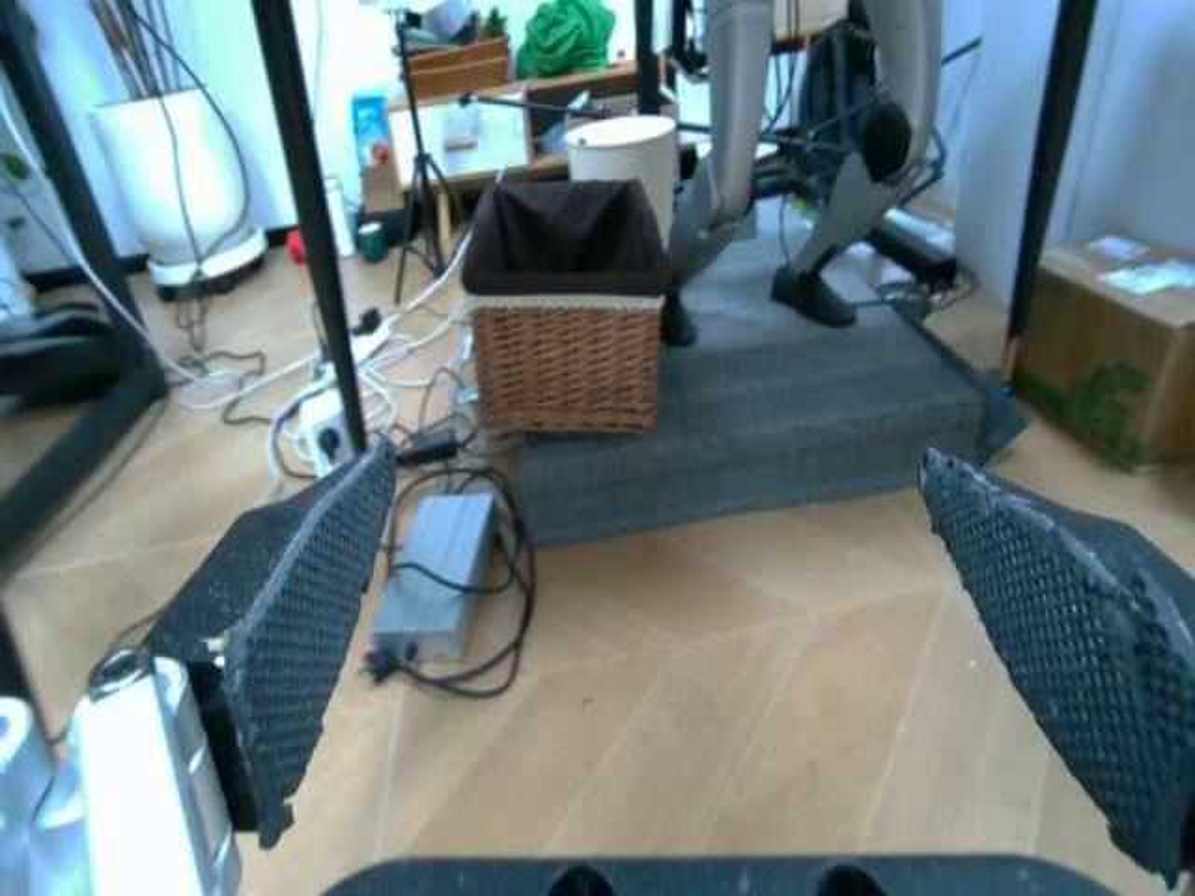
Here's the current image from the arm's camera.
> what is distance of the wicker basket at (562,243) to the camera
1.28 m
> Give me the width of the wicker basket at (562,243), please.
0.29 m
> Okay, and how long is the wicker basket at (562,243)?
0.46 m
